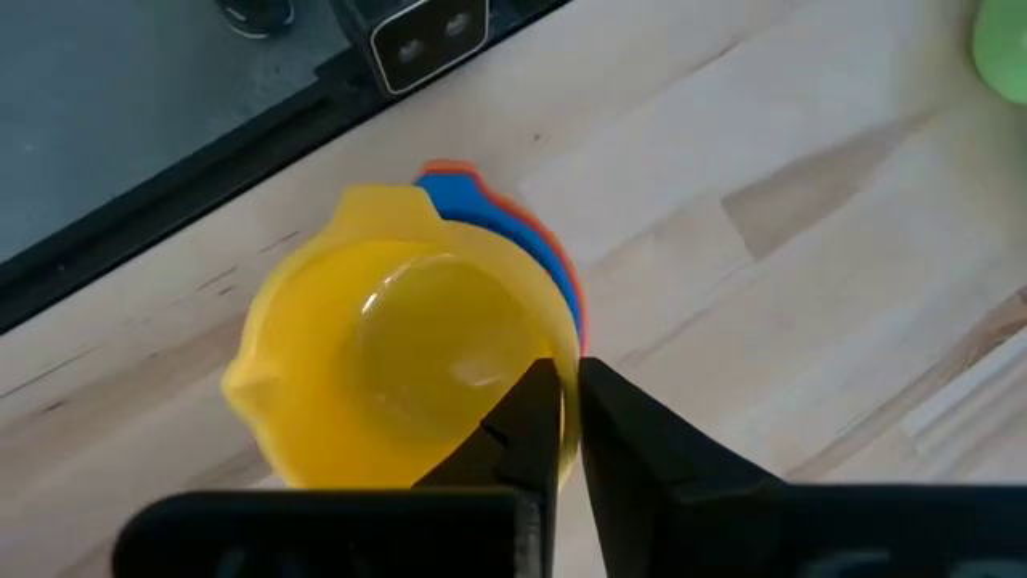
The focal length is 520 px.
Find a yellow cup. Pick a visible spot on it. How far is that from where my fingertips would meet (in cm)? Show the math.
Where the fingertips would meet: at (570, 379), depth ≈ 10.9 cm
Yellow cup: at (408, 313), depth ≈ 12.8 cm
Forward = object depth − fingertip depth = 12.8 − 10.9 = 1.9 cm
Right of the fingertips ≈ -3.8 cm
Down from the fingertips ≈ -1.3 cm
Distance = √(forward² + right² + down²) = √(1.9² + (-3.8)² + (-1.3)²) = 4.4 cm
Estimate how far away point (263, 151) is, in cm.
19.8
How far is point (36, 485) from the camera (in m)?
0.187
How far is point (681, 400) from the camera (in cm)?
21.7
